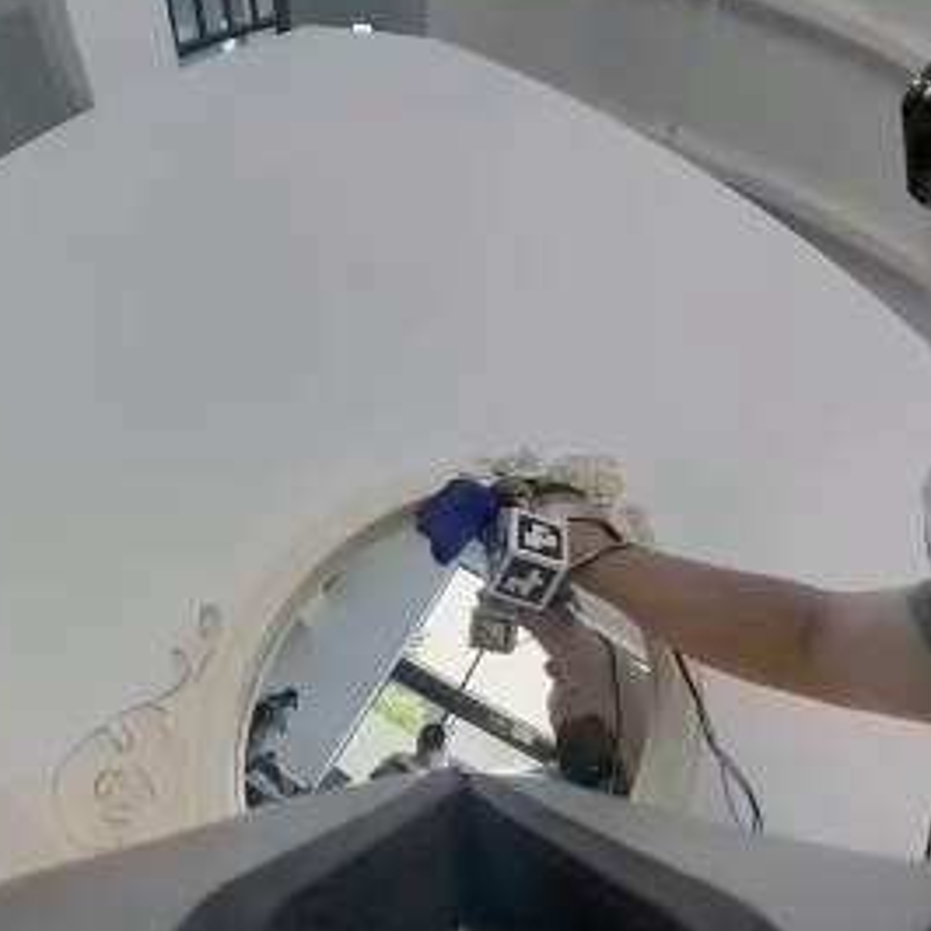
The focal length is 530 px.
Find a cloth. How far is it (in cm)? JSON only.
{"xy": [453, 523], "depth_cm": 65.9}
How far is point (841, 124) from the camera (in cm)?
319.9
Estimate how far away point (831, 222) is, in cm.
369.9
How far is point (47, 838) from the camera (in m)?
0.440
